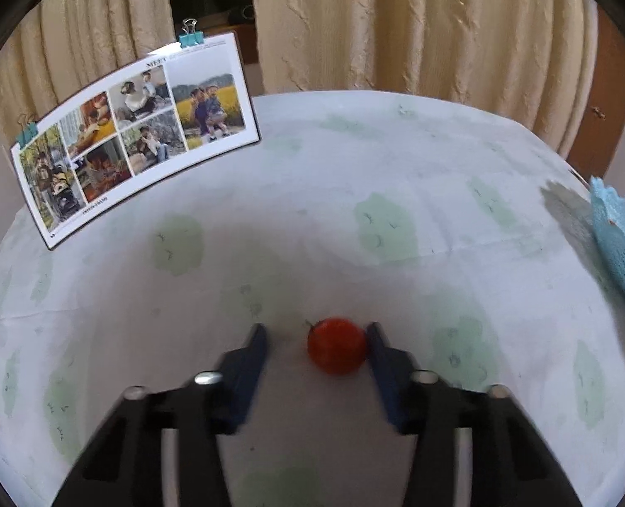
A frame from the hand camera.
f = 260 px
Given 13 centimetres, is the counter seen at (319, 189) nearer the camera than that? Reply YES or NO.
NO
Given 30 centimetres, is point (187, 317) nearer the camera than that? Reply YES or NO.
YES
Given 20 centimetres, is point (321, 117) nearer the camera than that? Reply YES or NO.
NO
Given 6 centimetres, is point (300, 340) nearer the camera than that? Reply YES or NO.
NO
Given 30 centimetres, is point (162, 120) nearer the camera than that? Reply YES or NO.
YES
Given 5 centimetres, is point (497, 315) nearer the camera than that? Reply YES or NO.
NO
